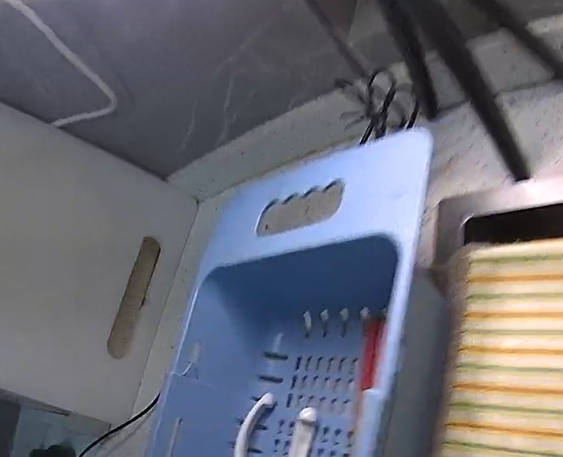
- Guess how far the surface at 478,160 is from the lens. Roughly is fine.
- ~33 cm
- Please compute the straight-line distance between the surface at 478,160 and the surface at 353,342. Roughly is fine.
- ~16 cm
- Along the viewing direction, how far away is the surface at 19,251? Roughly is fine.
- ~44 cm
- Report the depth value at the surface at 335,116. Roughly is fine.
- ~43 cm
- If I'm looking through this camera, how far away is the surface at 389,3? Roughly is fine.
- ~28 cm
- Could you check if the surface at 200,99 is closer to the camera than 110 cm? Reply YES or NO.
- YES
